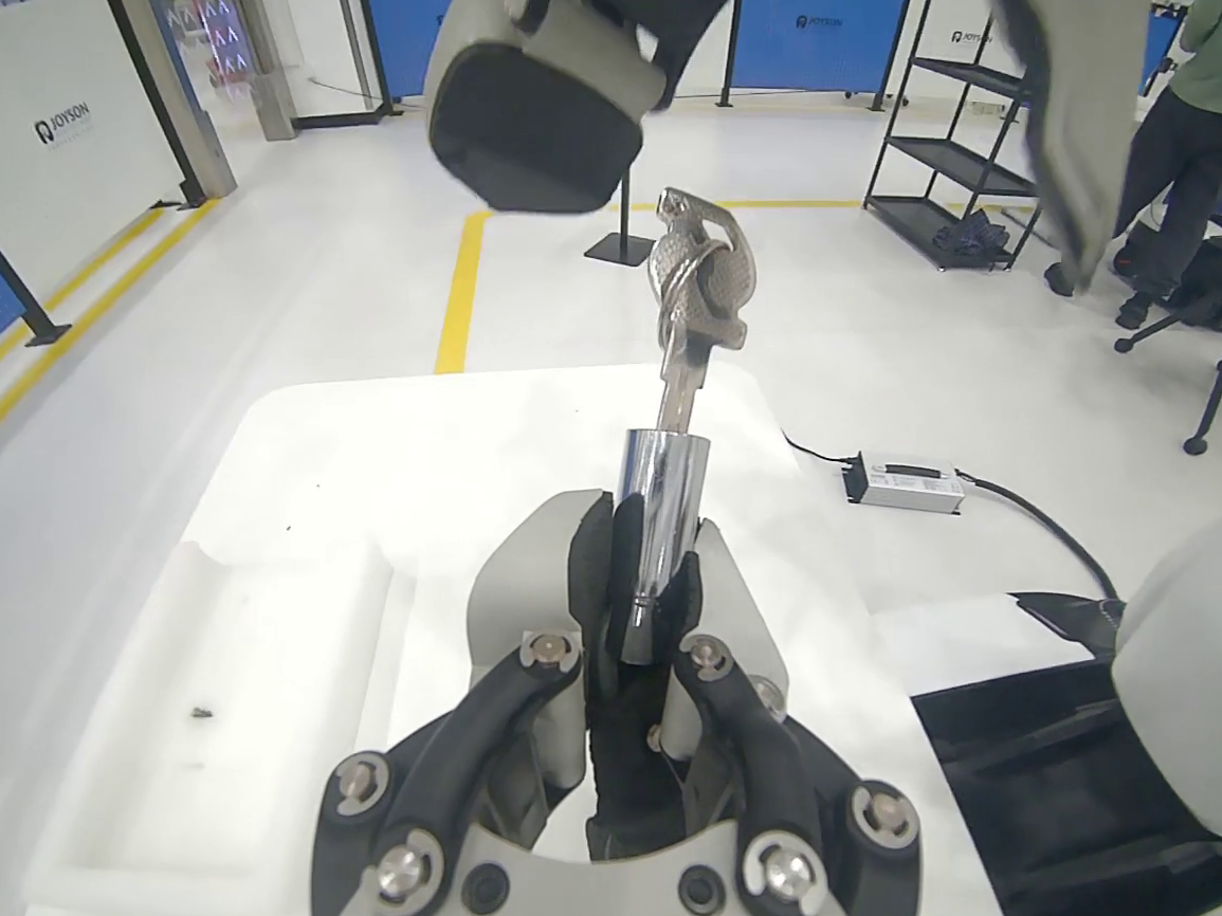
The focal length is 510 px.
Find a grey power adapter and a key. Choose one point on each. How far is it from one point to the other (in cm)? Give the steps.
Grey power adapter: at (912, 482), depth ≈ 128.2 cm
Key: at (705, 276), depth ≈ 10.5 cm
Gap in the image plane ≈ 78.6 cm
Depth gap = 128.2 - 10.5 = 117.7 cm
Total distance = √(gap in the image plane² + depth gap²) = √(78.6² + 117.7²) = 141.5 cm
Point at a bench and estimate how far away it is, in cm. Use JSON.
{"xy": [375, 443], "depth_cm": 53.3}
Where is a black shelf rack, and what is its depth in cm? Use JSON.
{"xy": [956, 159], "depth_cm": 221.9}
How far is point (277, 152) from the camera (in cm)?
349.7
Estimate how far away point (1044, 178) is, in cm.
5.9
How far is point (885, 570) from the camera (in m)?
1.185
